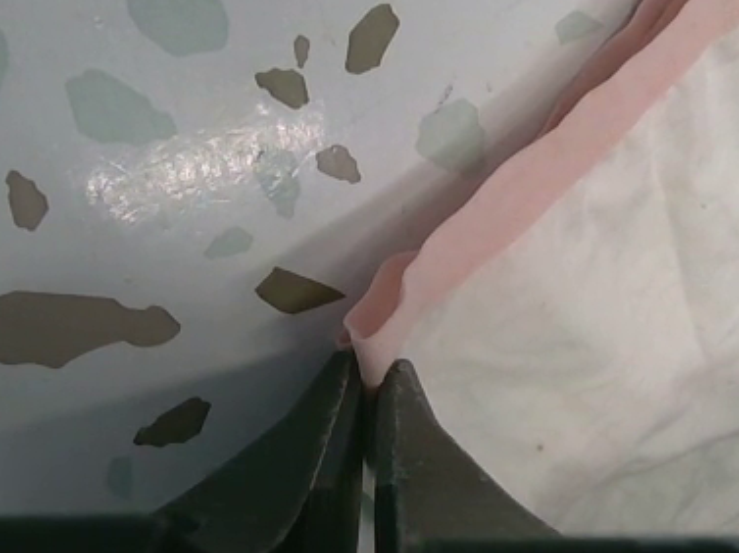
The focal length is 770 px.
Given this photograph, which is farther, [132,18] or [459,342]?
[459,342]

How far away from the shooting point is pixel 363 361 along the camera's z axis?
13.8cm

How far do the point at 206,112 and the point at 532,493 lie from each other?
0.123 m

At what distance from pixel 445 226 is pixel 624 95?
52mm

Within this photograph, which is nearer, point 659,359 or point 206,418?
point 206,418

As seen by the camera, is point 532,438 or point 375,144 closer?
point 375,144

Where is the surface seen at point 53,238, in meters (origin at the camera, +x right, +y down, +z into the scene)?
(-0.046, -0.006, 0.115)

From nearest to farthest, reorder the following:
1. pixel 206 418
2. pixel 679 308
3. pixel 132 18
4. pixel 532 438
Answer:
pixel 132 18 → pixel 206 418 → pixel 532 438 → pixel 679 308

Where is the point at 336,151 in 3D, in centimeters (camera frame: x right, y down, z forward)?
(-0.6, -2.2, 13.8)

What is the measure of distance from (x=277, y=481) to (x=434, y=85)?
0.086m

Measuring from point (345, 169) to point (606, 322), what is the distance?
8.4 centimetres

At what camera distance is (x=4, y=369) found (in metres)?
0.116

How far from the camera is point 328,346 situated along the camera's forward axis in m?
0.149

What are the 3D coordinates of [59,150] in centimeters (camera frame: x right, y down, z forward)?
(-4.4, -1.8, 11.1)

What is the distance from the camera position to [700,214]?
19.4 cm

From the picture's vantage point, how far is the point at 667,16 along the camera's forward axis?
16.5 centimetres

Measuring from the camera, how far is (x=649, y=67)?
164 millimetres

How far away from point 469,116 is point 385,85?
0.073ft

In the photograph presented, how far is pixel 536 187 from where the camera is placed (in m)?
0.156

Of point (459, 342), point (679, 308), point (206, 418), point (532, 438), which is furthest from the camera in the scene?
point (679, 308)

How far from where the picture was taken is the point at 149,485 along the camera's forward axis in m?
0.136

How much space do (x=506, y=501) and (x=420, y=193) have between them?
82mm

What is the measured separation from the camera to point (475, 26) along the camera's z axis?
0.147 meters
